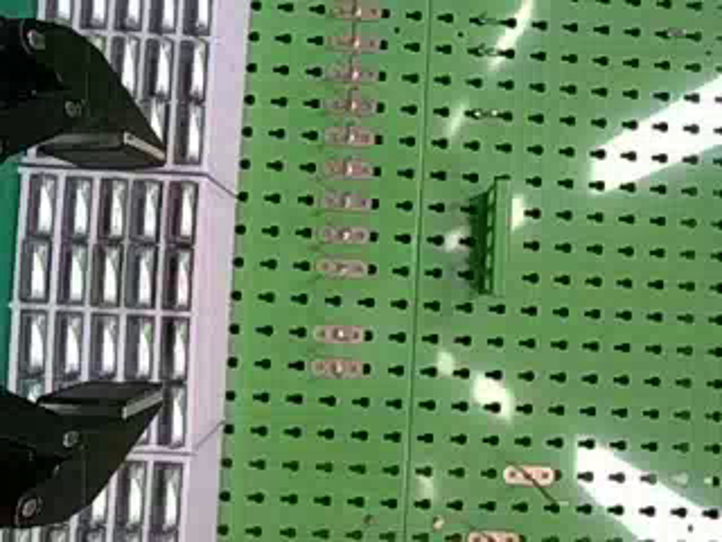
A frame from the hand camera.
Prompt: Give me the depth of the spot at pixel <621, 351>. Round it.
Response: About 75 centimetres from the camera.

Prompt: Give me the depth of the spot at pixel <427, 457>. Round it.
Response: Around 73 centimetres.

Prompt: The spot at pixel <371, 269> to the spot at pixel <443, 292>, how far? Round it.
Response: 12 centimetres or so.

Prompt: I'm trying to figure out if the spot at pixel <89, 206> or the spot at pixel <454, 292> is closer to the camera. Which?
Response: The spot at pixel <89, 206> sits closer.

